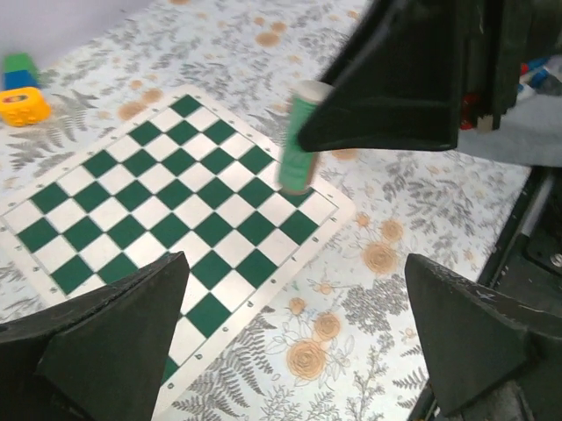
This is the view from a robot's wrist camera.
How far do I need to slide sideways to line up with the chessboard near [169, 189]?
About 16.6 centimetres left.
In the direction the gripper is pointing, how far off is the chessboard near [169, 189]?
The chessboard near [169, 189] is 25.7 centimetres ahead.
